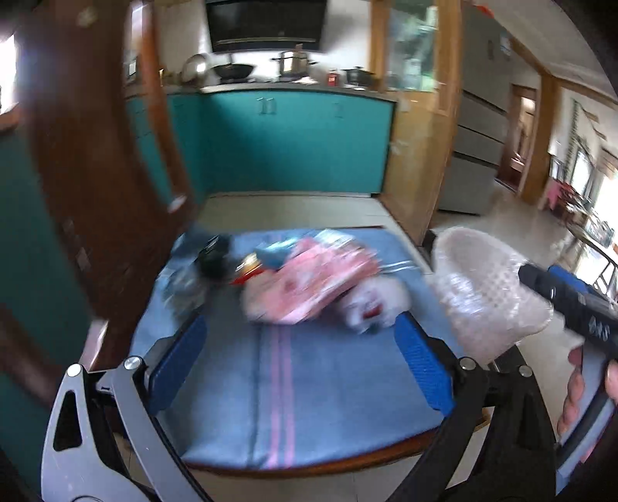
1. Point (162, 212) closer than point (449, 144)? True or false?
True.
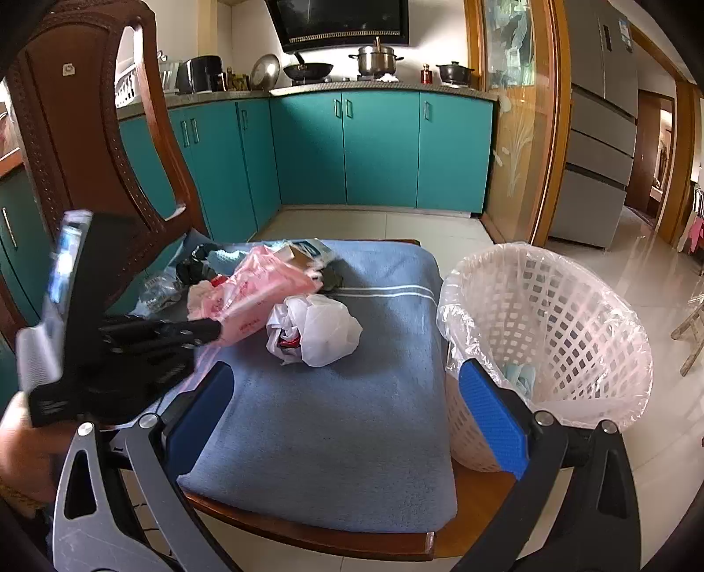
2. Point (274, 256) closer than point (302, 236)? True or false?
True.
